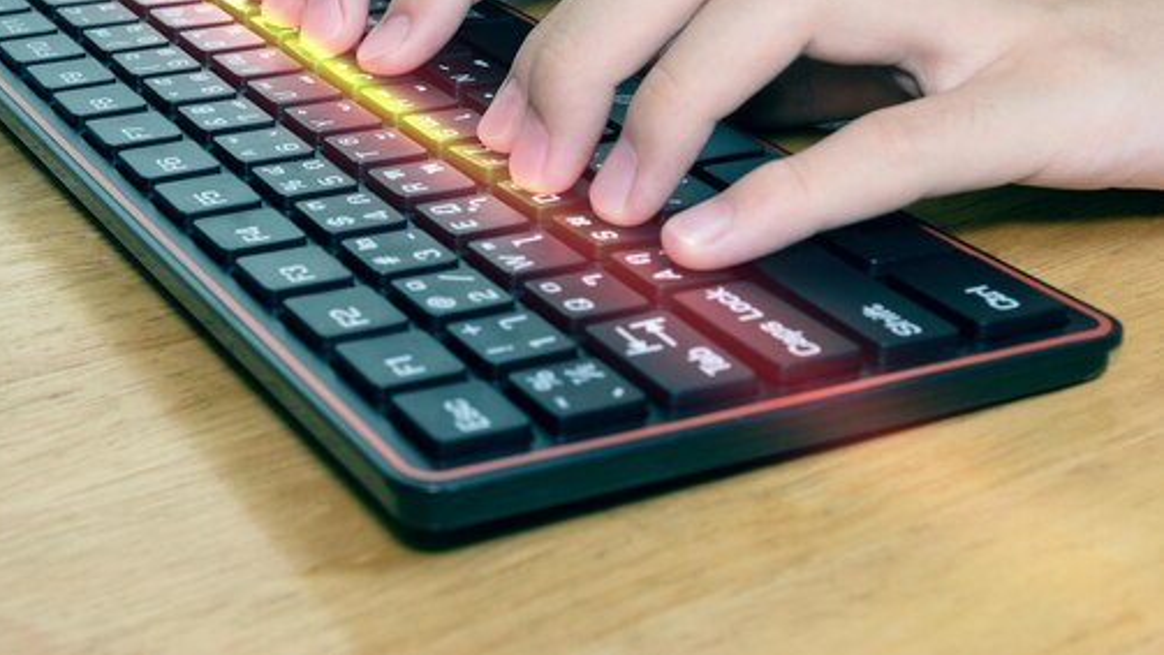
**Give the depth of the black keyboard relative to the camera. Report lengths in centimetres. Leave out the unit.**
54.7

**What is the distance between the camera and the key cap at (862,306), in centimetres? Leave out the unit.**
50.9

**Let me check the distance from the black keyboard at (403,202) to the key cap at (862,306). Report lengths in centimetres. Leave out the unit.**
9.5

